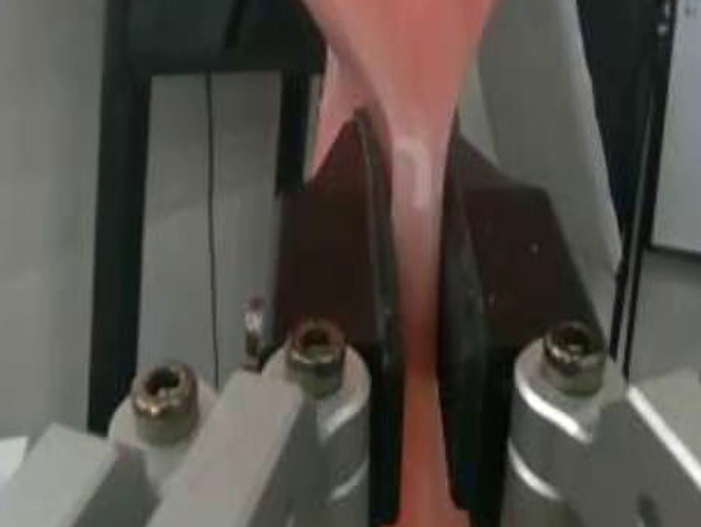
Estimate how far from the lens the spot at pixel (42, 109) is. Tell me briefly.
The depth of the spot at pixel (42, 109) is 83.9 cm.
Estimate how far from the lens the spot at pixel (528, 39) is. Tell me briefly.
The depth of the spot at pixel (528, 39) is 148.4 cm.
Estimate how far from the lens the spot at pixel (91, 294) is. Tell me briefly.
The depth of the spot at pixel (91, 294) is 95.9 cm.
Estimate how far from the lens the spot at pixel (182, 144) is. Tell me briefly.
The depth of the spot at pixel (182, 144) is 101.2 cm.
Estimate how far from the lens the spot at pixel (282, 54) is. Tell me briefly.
The depth of the spot at pixel (282, 54) is 89.9 cm.
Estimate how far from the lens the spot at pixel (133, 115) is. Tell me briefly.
The depth of the spot at pixel (133, 115) is 81.8 cm.
